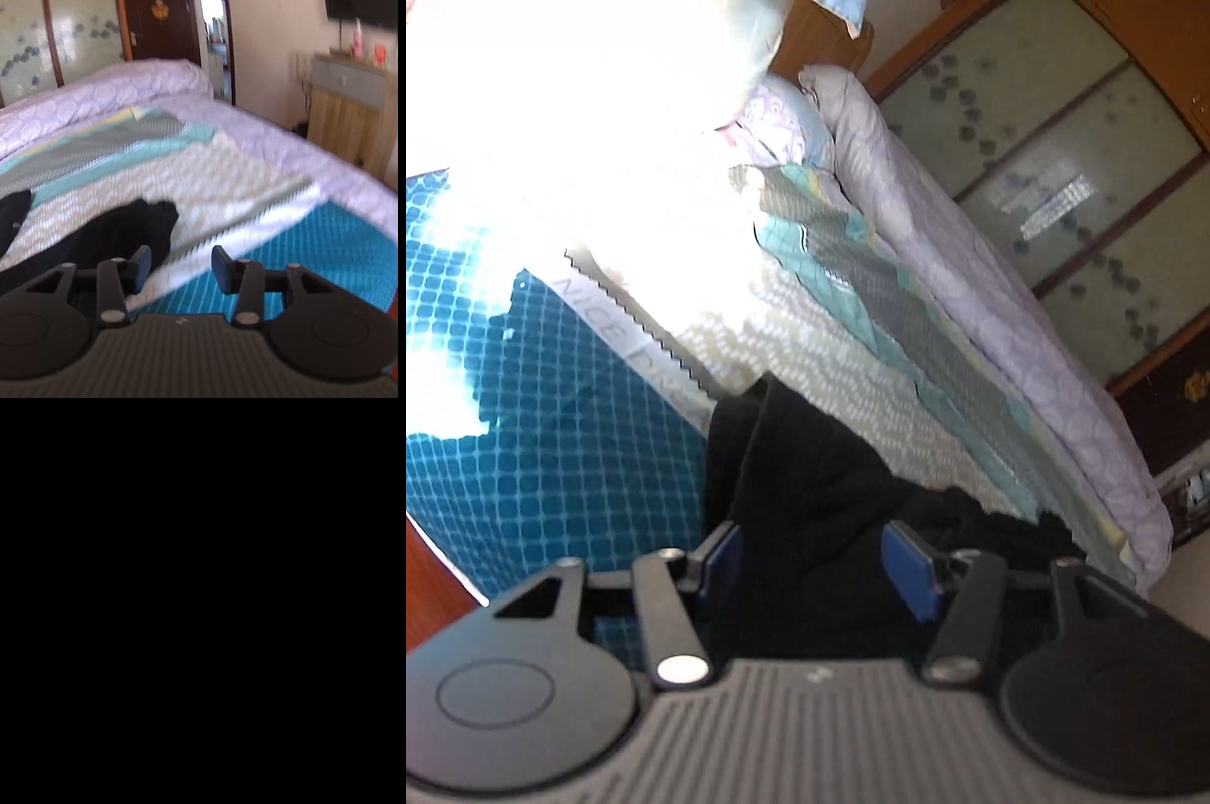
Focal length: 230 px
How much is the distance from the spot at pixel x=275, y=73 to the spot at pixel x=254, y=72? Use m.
0.25 meters
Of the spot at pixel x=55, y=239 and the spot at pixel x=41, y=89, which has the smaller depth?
The spot at pixel x=55, y=239
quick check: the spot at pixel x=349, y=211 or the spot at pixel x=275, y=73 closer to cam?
The spot at pixel x=349, y=211
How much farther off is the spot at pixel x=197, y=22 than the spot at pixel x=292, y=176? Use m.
1.64 meters
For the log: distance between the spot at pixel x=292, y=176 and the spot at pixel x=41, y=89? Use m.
2.17 meters
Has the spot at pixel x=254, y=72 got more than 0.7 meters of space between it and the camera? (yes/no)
Yes
